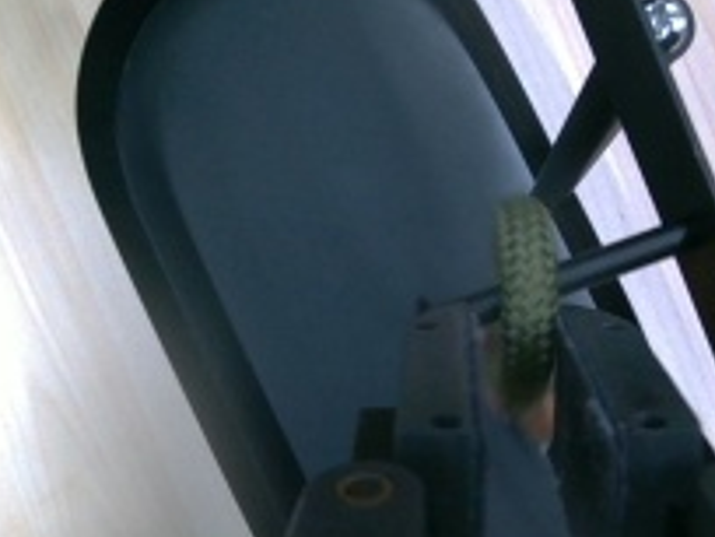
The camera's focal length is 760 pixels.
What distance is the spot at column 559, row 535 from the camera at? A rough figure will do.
about 277 mm

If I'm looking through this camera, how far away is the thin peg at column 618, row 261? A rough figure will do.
about 90 mm

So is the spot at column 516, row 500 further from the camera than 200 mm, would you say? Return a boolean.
true

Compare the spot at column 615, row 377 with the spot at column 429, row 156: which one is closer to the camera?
the spot at column 615, row 377

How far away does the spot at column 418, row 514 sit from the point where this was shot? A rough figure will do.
about 65 mm

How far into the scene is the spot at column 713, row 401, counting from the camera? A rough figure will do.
about 274 mm

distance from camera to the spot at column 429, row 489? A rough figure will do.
about 73 mm

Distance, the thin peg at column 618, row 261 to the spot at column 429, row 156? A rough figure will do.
about 210 mm

